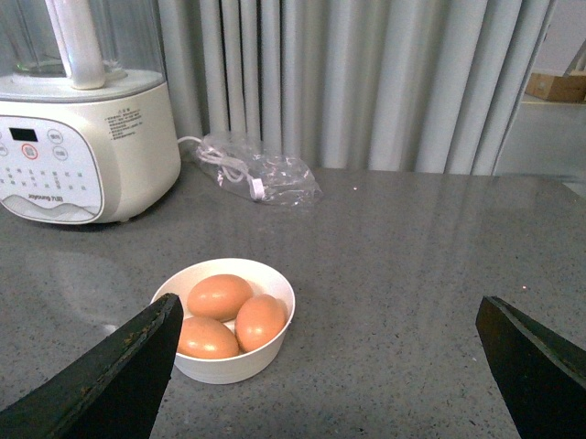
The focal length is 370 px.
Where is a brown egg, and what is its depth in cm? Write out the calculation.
Pixel: (218, 296)
Edge pixels: (192, 290), (245, 301)
Size in the image = √((245 − 192)² + (301 − 290)²) = 54 px
True size ≈ 4.9 cm
Distance = focal length × true size ÷ size in the image = 370 × 4.9 ÷ 54 = 33.6 cm
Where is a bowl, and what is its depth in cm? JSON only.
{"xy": [224, 370], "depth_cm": 26.2}
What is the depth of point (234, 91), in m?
0.627
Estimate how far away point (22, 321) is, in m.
0.340
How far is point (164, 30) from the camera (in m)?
0.565
